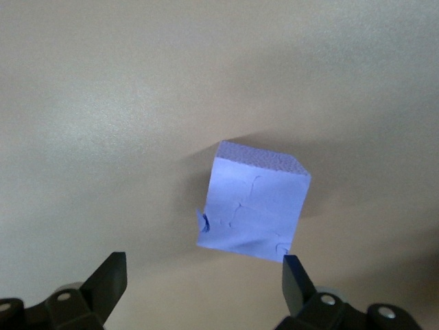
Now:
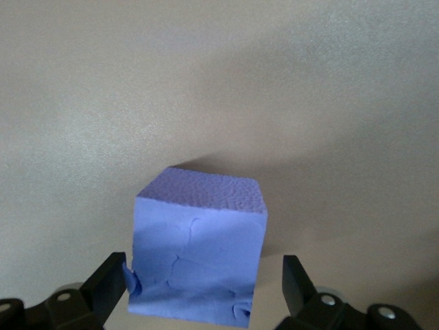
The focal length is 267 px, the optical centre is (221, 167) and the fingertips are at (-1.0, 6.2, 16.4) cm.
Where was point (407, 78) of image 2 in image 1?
[423, 81]
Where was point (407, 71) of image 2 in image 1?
[423, 75]
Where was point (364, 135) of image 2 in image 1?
[383, 125]
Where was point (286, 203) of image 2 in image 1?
[315, 176]
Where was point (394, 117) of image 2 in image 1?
[409, 112]
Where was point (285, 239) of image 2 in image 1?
[310, 206]
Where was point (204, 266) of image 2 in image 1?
[259, 212]
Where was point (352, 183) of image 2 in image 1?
[369, 164]
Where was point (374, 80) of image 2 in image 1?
[396, 81]
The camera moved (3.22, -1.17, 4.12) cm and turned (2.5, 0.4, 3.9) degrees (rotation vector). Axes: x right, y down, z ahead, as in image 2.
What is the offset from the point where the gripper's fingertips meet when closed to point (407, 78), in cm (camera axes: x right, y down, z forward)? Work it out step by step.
Match in image 1: (423, 81)
Lens distortion: small
Without the rotation = (423, 81) rotated by (-2.5, -0.4, -3.9) degrees = (412, 81)
Parallax in x = 412 - 407 = 5 px, too small to triangulate
Depth ≈ 15.5 cm
Right of the camera = (x - centre x) · depth / focal length = (407 - 221) · 15.5 / 267 = 10.8 cm
Down from the camera = (y - centre y) · depth / focal length = (78 - 167) · 15.5 / 267 = -5.2 cm
From the fingertips = (right, down, depth) - fingertips = (10.8, -5.2, 15.5) - (-1.0, 6.2, 16.4) = (11.8, -11.4, -0.9) cm
Is that point where the fingertips would close? no
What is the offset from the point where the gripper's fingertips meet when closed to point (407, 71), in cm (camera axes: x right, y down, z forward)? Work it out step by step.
Match in image 1: (423, 75)
Lens distortion: small
Without the rotation = (423, 75) rotated by (-2.5, -0.4, -3.9) degrees = (411, 75)
Parallax in x = 411 - 407 = 4 px, too small to triangulate
Depth ≈ 15.4 cm
Right of the camera = (x - centre x) · depth / focal length = (407 - 221) · 15.4 / 267 = 10.7 cm
Down from the camera = (y - centre y) · depth / focal length = (71 - 167) · 15.4 / 267 = -5.5 cm
From the fingertips = (right, down, depth) - fingertips = (10.7, -5.5, 15.4) - (-1.0, 6.2, 16.4) = (11.7, -11.7, -1.0) cm
Is that point where the fingertips would close? no
